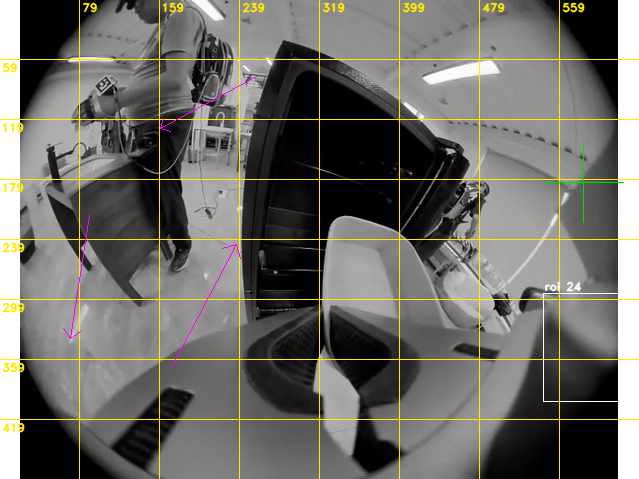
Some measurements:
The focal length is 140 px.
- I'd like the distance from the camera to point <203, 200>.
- 144.9 centimeters
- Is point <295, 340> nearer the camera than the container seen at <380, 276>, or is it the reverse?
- point <295, 340>
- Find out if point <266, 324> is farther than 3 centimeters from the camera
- yes
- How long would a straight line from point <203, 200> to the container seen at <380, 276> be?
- 207.9 centimeters
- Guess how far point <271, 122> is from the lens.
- 14.9 centimeters
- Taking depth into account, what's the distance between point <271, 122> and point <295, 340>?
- 23.2 centimeters
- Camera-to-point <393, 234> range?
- 18.5 centimeters
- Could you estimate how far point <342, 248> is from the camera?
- 18.8 centimeters
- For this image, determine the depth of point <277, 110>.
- 14.1 centimeters
